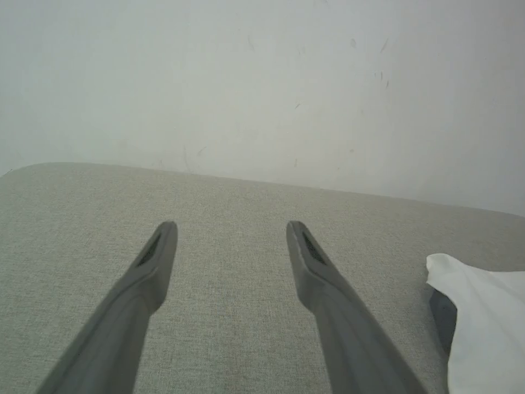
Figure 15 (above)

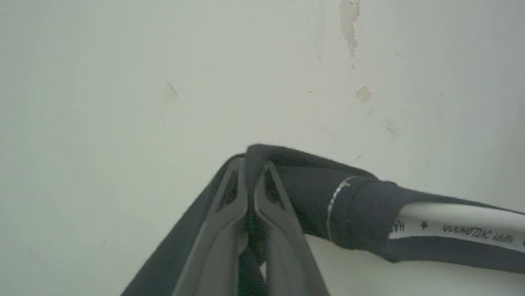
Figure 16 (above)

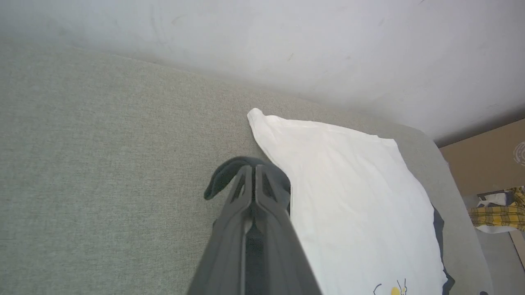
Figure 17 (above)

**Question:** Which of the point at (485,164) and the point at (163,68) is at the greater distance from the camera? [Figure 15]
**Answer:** point at (485,164)

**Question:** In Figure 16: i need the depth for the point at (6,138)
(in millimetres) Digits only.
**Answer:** 217

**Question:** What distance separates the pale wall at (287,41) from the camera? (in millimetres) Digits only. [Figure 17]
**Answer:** 413

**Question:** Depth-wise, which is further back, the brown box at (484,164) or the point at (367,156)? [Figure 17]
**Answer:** brown box at (484,164)

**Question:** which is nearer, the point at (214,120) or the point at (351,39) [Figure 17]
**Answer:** point at (214,120)

